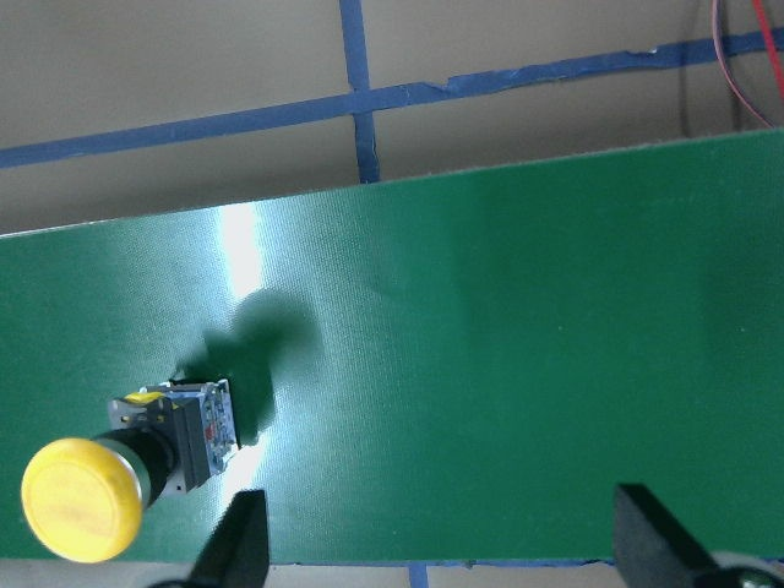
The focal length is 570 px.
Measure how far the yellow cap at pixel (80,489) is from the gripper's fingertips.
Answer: about 0.11 m
